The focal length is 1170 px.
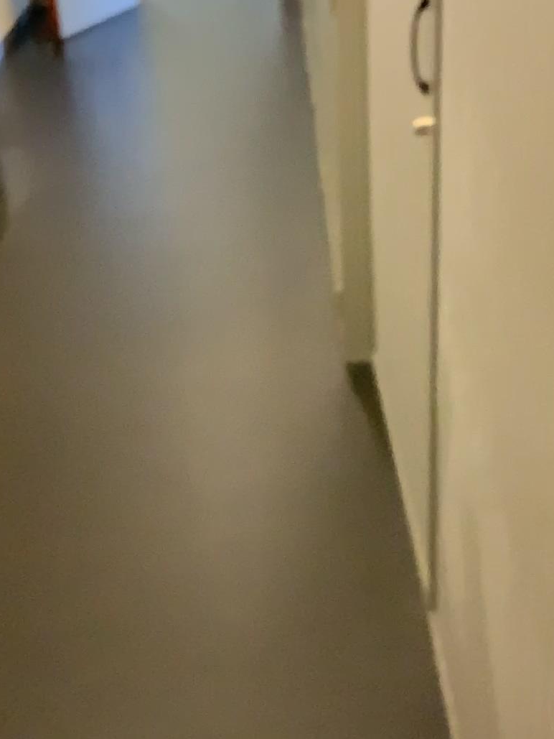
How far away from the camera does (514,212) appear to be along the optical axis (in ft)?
3.74

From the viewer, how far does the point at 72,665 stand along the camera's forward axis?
2.17 m

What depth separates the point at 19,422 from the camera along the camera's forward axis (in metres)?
2.92

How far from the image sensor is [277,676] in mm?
2125

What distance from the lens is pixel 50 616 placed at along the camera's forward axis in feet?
7.53

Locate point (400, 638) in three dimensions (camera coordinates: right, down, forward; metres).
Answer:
(0.23, 0.50, 2.20)

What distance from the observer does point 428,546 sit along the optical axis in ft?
6.16

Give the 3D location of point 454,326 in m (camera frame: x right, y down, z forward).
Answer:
(0.24, -0.06, 1.56)

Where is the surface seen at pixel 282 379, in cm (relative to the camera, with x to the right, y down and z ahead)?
(1, 3, 305)

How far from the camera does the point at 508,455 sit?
4.12 ft

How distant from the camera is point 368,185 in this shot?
2.84 m

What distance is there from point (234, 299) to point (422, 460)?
1.67 m

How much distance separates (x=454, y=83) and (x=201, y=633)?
1228 mm

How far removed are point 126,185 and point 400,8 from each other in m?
2.23

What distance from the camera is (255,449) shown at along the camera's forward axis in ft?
9.09
